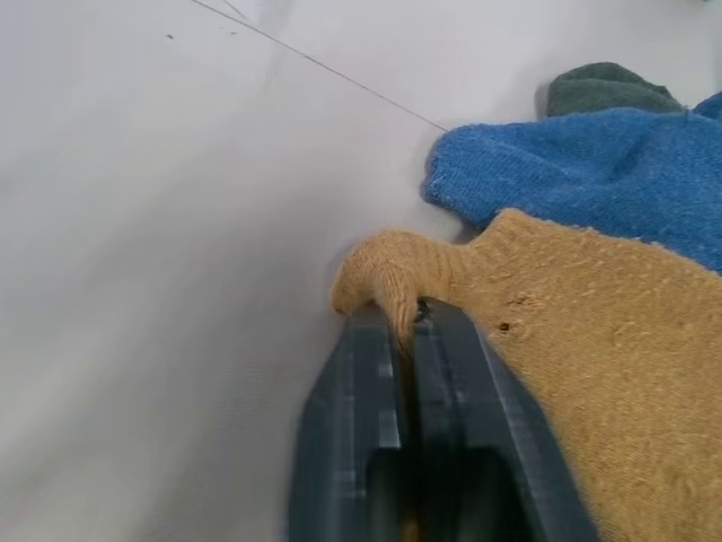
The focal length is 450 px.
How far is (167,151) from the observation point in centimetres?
12.7

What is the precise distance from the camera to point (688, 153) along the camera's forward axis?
0.391ft

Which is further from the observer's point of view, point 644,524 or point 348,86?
point 348,86

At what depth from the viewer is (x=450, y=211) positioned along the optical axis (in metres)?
0.141

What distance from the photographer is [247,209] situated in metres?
0.124

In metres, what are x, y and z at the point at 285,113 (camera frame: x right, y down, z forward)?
(-0.023, -0.052, 0.147)

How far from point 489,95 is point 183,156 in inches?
5.00

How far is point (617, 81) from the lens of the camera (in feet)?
0.614

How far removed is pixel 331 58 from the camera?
0.168 meters

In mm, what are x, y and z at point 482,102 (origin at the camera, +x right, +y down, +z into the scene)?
(52, -69, 181)

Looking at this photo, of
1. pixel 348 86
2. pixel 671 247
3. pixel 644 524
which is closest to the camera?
pixel 644 524

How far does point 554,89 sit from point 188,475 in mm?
193

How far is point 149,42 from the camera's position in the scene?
14.6cm

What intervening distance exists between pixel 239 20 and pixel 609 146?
13.6cm

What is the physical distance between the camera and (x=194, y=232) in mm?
117

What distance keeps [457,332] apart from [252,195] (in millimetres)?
77

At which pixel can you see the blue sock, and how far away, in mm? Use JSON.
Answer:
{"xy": [575, 169], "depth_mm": 131}

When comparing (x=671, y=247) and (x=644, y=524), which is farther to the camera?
(x=671, y=247)
